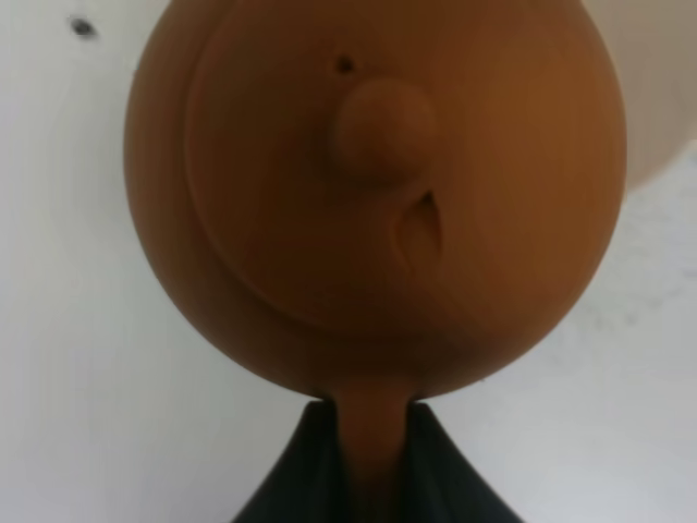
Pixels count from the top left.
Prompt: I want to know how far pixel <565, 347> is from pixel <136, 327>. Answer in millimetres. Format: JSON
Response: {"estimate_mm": 171}

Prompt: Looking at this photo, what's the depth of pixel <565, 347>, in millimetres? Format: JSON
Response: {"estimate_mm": 248}

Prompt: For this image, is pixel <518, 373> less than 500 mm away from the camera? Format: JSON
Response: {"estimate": true}

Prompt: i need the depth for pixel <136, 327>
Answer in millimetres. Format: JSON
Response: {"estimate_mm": 277}

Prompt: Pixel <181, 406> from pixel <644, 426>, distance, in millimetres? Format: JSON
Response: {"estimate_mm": 177}

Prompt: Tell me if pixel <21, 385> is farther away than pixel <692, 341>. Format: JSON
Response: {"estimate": true}

